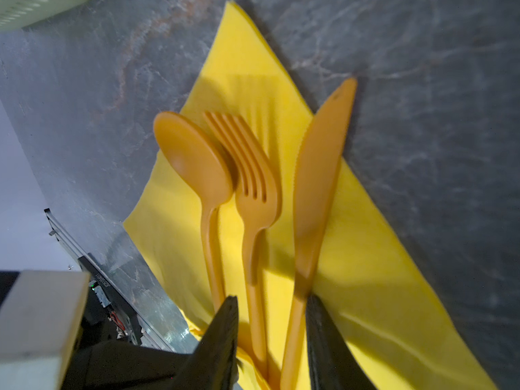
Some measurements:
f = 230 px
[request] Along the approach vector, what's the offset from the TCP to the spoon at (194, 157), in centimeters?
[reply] About 2.9 centimeters
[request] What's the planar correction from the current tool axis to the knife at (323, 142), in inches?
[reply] Right 0.7 inches / up 2.6 inches
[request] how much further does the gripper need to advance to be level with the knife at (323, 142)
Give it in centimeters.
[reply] About 0.6 centimeters
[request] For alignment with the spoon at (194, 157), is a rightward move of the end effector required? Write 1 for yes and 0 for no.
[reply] 0
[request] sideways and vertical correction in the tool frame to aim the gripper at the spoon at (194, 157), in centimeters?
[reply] Left 3.1 centimeters / up 5.2 centimeters
